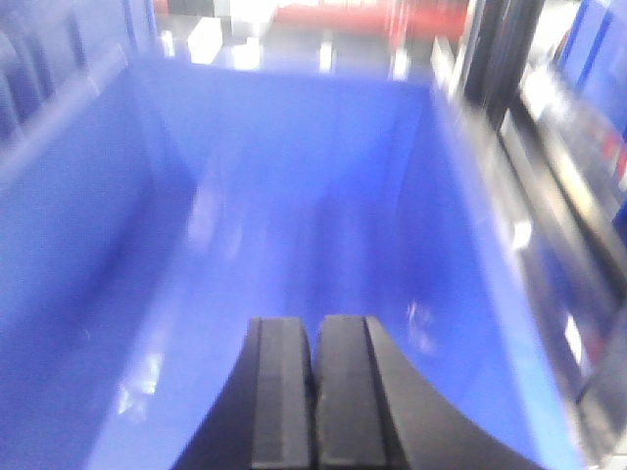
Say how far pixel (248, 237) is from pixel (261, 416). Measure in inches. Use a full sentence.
The real-world distance between pixel (248, 237) and pixel (261, 416) is approximately 19.1 in.
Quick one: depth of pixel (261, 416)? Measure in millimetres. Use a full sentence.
From the viewpoint of this photo, pixel (261, 416) is 78 mm away.
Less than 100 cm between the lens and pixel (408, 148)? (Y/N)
Y.
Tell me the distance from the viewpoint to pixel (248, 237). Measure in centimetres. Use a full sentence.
From the viewpoint of this photo, pixel (248, 237) is 55.9 cm away.
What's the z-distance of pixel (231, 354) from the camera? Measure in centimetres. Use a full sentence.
From where the picture was taken, pixel (231, 354) is about 43.5 cm away.
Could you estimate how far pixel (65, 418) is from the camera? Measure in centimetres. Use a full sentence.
Pixel (65, 418) has a depth from the camera of 37.8 cm.
